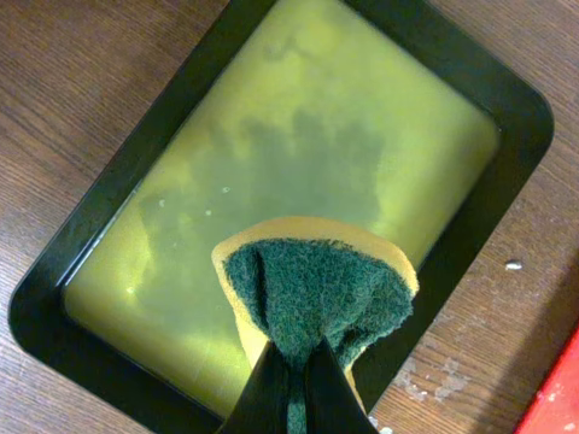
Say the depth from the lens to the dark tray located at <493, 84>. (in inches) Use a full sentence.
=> The range from the camera to the dark tray located at <493, 84> is 9.0 in.
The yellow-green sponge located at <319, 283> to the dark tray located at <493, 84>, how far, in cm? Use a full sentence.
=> Measured in 3D, the distance from the yellow-green sponge located at <319, 283> to the dark tray located at <493, 84> is 20.4 cm.
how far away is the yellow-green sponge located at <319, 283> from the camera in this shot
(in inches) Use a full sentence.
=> The yellow-green sponge located at <319, 283> lies at roughly 3.5 in from the camera.
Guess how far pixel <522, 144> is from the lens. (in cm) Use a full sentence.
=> From the viewpoint of this photo, pixel <522, 144> is 23.3 cm away.
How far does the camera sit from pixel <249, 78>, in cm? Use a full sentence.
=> Pixel <249, 78> is at a depth of 24.2 cm.
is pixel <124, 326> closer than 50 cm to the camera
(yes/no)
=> Yes
